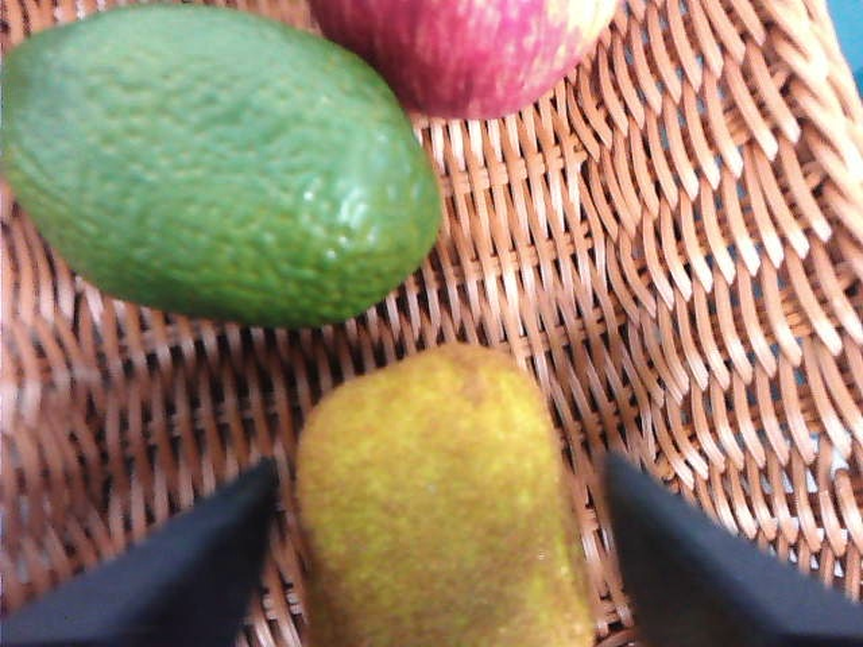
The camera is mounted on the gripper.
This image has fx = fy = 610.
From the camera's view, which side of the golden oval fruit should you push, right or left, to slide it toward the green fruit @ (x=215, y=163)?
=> Right
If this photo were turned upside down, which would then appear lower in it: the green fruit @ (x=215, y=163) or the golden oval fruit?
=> The green fruit
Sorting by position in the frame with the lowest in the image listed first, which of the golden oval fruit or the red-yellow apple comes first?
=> The golden oval fruit
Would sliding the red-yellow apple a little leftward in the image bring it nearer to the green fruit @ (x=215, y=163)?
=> Yes
